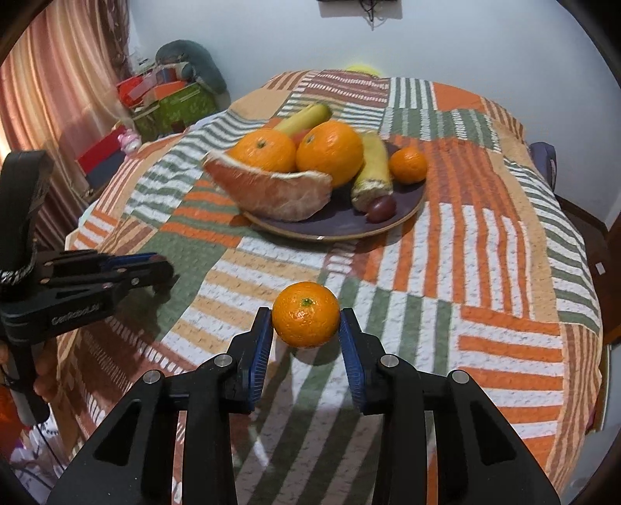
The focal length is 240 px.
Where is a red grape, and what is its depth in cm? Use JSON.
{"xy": [381, 209], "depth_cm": 17.9}
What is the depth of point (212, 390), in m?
0.06
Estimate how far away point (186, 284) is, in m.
0.18
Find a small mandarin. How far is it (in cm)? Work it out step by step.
Location: (306, 314)
Edges: (271, 314), (339, 314)
Apparent size = 339 - 271 = 68 px
Actual size ~ 3.2 cm
Distance from the camera = focal length * actual size / apparent size = 240 * 3.2 / 68 = 11.3 cm
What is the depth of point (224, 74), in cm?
117.6
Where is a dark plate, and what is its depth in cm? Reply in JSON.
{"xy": [342, 227], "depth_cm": 18.5}
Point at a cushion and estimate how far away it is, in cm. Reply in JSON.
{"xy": [205, 63], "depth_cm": 103.7}
